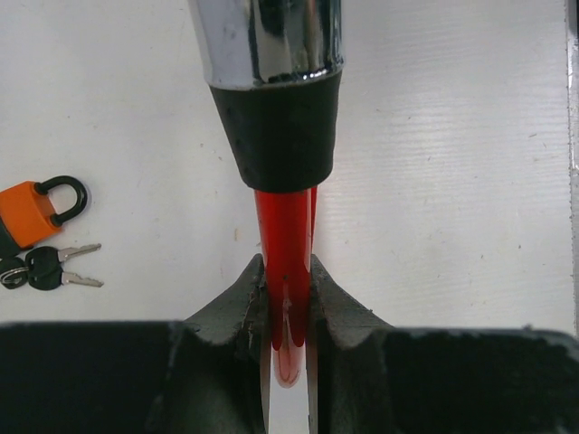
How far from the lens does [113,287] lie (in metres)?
0.271

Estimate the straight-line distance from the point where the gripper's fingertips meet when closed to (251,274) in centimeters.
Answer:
3.5

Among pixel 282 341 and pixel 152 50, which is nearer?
pixel 282 341

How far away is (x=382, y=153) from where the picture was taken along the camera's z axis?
0.261m

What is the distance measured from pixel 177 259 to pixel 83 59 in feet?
0.531

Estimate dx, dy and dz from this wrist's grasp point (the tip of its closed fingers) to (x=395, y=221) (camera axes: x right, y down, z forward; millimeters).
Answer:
(79, -17, 117)

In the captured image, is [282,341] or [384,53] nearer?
[282,341]

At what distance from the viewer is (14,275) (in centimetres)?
26.1

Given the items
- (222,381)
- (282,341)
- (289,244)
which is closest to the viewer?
(222,381)

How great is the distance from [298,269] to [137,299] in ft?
0.730

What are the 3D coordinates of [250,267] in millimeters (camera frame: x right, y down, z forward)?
(-14, 17, 127)

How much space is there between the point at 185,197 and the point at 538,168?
0.868ft

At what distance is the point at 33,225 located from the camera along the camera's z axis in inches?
9.79

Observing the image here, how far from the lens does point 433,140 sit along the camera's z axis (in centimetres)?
26.1

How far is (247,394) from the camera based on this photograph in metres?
0.071

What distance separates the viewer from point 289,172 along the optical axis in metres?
0.064

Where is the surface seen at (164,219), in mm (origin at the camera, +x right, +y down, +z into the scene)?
(-94, -1, 266)

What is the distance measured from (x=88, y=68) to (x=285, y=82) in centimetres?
26.6

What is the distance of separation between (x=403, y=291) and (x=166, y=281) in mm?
181

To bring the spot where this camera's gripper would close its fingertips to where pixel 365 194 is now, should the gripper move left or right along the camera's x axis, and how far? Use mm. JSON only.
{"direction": "right", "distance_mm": 56}

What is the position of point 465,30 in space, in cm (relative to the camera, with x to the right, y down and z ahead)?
(12.7, -13.8, 25.4)

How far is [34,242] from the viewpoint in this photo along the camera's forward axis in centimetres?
25.4

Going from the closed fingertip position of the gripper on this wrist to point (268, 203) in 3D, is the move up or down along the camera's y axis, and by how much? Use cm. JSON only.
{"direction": "up", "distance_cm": 2.1}

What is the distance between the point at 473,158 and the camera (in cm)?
26.2

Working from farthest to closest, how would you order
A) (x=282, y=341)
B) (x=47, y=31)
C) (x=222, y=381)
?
(x=47, y=31), (x=282, y=341), (x=222, y=381)

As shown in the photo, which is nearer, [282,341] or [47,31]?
[282,341]

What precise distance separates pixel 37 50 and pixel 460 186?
12.86 inches
